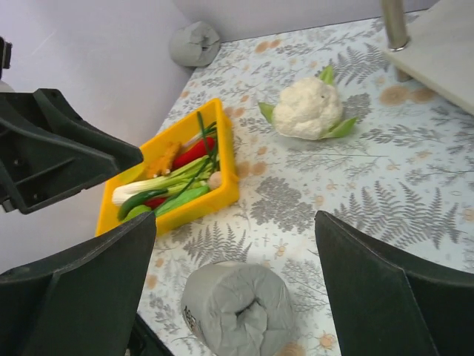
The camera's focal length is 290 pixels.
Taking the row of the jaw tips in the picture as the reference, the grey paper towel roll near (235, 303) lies below it.
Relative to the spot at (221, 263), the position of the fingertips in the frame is higher.
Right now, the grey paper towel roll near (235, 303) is 0.207 m from the gripper tips.
